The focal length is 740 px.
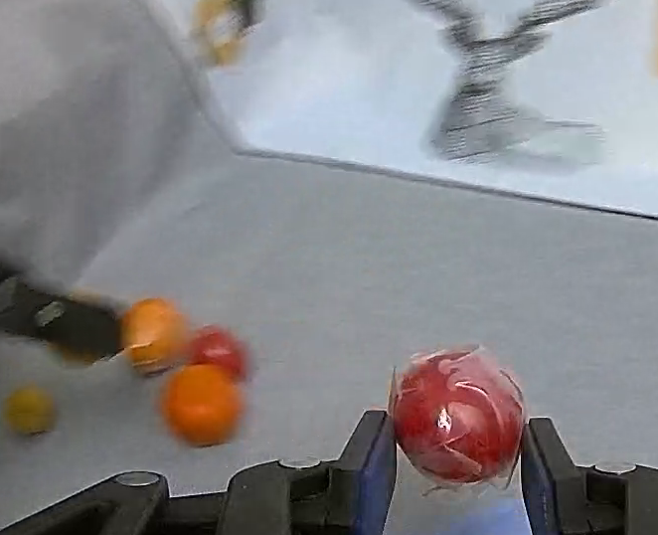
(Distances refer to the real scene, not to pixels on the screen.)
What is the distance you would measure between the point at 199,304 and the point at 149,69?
0.173 m

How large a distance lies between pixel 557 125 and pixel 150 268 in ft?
0.944

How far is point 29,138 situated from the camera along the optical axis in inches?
16.60

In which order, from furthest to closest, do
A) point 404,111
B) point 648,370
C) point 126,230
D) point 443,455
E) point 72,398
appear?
point 404,111
point 126,230
point 72,398
point 648,370
point 443,455

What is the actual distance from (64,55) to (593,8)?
0.365 meters

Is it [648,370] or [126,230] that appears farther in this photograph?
[126,230]

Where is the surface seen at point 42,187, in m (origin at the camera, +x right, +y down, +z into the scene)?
(-0.180, -0.048, 0.436)

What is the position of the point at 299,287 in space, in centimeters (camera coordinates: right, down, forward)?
(-1.7, 1.2, 42.5)

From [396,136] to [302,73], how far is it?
4.51 inches

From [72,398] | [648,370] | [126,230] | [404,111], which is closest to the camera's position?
[648,370]

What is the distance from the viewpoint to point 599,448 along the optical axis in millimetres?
304

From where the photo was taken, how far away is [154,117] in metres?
0.498

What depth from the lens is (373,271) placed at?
0.426 metres

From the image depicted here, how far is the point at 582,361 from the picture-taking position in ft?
1.130

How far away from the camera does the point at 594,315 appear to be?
366 mm

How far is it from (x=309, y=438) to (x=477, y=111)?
11.15 inches

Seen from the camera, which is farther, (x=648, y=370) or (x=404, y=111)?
(x=404, y=111)

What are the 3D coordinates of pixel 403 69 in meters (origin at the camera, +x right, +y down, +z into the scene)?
(0.055, -0.154, 0.561)

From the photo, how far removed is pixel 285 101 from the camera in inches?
22.59

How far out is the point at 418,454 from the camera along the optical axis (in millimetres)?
136

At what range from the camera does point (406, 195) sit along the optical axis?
18.80 inches

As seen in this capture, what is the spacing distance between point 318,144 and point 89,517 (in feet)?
1.535

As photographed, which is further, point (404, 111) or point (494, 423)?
point (404, 111)
